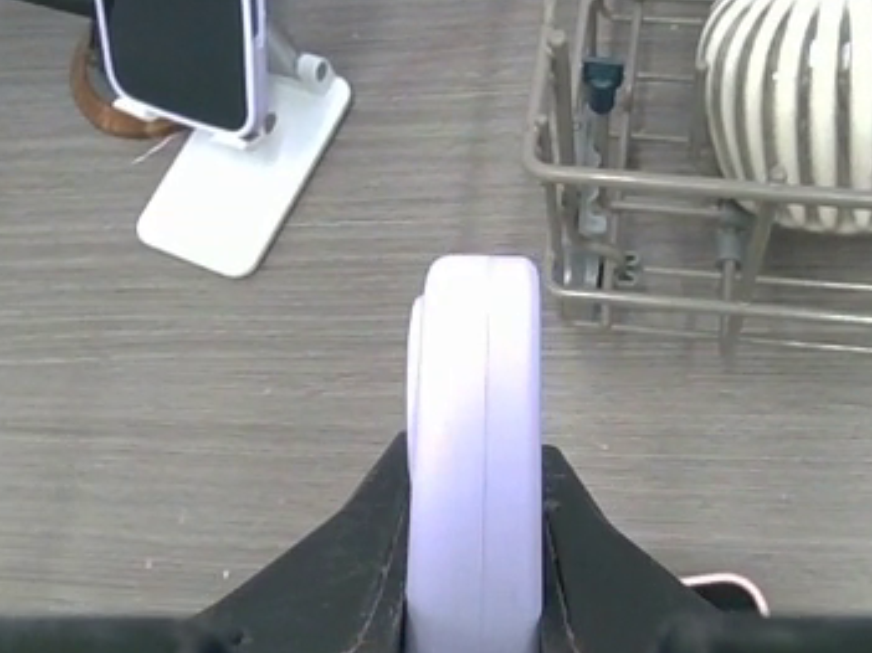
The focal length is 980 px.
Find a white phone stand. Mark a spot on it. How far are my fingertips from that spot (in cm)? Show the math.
Where the fingertips would meet: at (477, 471), depth ≈ 14.9 cm
White phone stand: at (224, 199), depth ≈ 44.4 cm
Forward = object depth - fingertip depth = 44.4 - 14.9 = 29.5 cm
Right of the fingertips ≈ -12.1 cm
Down from the fingertips ≈ -8.8 cm
Distance = sqrt(forward^2 + right^2 + down^2) = sqrt(29.5^2 + (-12.1)^2 + (-8.8)^2) = 33.1 cm
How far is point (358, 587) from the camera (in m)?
0.09
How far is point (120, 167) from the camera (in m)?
0.47
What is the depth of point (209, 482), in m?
0.40
